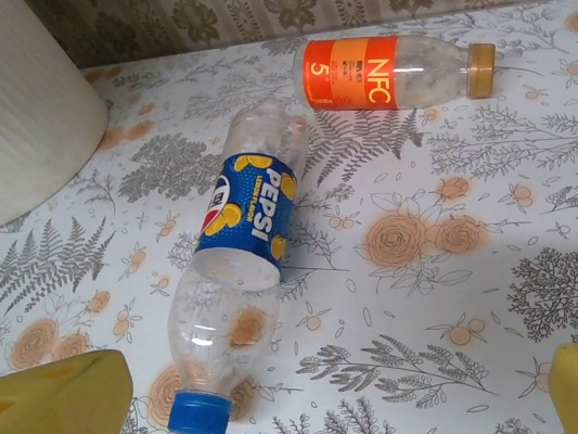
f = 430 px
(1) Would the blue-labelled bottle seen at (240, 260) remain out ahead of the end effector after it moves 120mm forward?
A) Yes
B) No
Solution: A
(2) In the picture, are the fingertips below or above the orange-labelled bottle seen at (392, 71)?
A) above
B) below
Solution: B
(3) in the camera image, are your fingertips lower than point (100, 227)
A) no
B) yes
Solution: B
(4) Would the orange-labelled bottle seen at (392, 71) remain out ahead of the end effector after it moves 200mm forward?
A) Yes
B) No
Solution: A
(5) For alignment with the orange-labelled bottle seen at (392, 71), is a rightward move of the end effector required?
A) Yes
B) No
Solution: A
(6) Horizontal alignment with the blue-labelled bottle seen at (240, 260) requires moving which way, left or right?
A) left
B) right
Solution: A
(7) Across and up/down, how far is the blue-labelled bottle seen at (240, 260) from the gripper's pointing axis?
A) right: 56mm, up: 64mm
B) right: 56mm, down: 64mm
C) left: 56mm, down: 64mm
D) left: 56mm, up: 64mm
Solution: C
